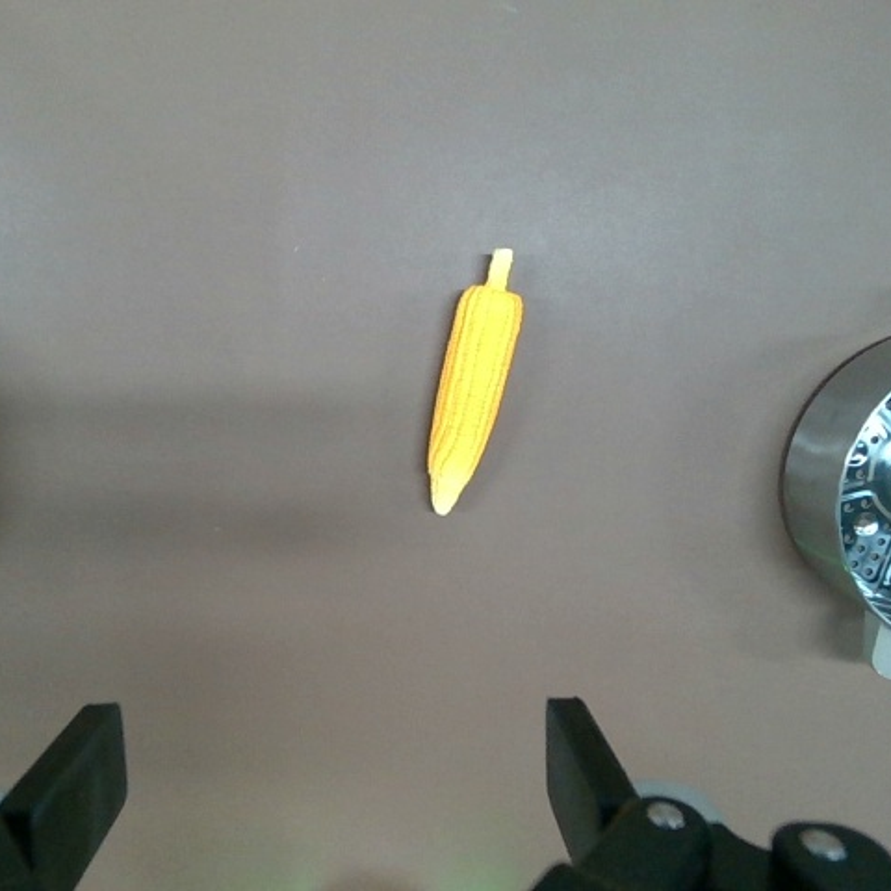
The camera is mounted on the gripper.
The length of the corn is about 208 millimetres.
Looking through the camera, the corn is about 526 millimetres away.
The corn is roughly 46 millimetres across.
